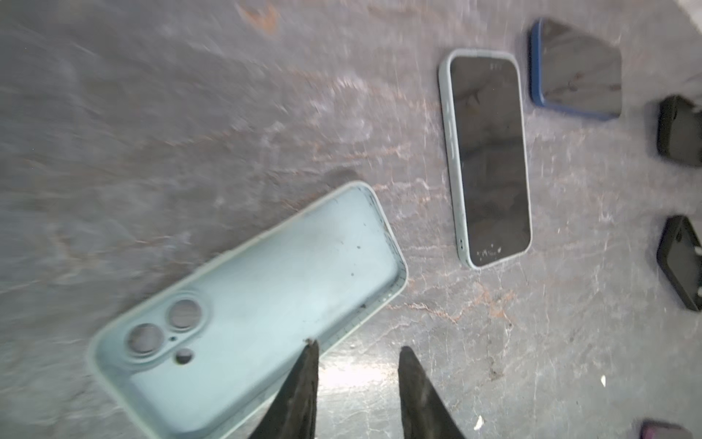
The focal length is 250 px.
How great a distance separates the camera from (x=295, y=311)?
0.471 feet

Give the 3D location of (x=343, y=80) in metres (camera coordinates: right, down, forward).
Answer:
(-0.010, -0.080, 0.153)

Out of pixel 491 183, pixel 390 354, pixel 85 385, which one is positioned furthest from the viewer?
pixel 491 183

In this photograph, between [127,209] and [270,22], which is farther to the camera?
[270,22]

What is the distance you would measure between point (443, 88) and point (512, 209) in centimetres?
10.5

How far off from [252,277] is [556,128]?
0.955 feet

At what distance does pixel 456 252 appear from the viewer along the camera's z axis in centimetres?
19.0

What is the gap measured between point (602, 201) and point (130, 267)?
0.408 meters

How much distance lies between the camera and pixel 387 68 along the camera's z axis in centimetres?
16.5

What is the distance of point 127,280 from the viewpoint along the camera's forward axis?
114mm

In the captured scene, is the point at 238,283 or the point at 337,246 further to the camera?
the point at 337,246

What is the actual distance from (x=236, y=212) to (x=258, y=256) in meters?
0.026

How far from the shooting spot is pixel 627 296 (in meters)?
0.294

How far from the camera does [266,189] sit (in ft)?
0.449

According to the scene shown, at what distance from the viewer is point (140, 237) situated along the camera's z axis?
115mm

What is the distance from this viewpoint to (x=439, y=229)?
18.4 centimetres

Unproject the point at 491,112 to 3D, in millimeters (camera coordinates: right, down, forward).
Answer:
(101, -74, 188)

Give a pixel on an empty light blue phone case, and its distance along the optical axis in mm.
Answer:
[266,300], 137 mm
